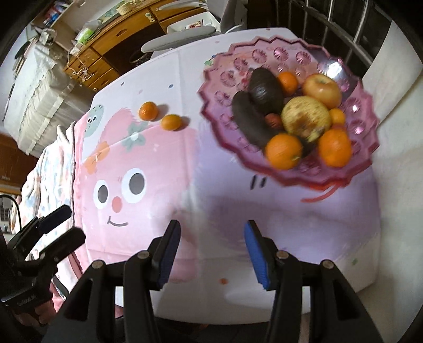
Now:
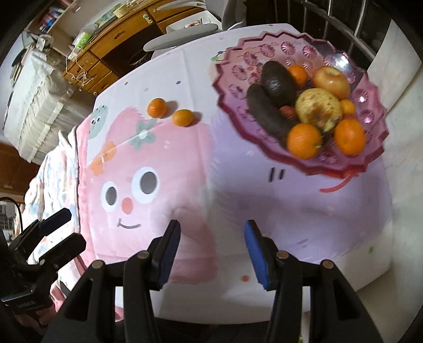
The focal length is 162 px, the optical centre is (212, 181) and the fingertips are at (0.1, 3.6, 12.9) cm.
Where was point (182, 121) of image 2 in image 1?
[170, 126]
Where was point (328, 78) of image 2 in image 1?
[319, 86]
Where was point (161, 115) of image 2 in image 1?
[152, 118]
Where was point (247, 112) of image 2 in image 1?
[231, 119]
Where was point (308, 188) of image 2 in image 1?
[291, 197]
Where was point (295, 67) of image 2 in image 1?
[286, 73]
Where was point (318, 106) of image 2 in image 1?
[303, 115]
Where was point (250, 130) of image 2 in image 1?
[230, 139]
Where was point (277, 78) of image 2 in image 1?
[264, 86]
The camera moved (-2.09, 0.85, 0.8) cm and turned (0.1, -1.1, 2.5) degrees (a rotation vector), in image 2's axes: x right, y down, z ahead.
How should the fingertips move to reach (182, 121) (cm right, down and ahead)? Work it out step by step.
Same point in image 1: (170, 126)
Lens distortion: too large to triangulate
Estimated depth ≈ 25.5 cm
Right of the camera ≈ -4.9 cm
Down from the camera ≈ -10.1 cm
From the fingertips = (right, down, depth) - fingertips = (-4.9, -10.1, 25.5) - (0.1, 3.6, 12.9) = (-5.0, -13.7, 12.6) cm
Between the fingers? no
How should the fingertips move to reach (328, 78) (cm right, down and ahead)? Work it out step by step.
Same point in image 1: (319, 86)
Lens distortion: too large to triangulate
Estimated depth ≈ 15.4 cm
Right of the camera ≈ 17.2 cm
Down from the camera ≈ -15.3 cm
From the fingertips = (right, down, depth) - fingertips = (17.2, -15.3, 15.4) - (0.1, 3.6, 12.9) = (17.1, -18.9, 2.5) cm
Between the fingers? no
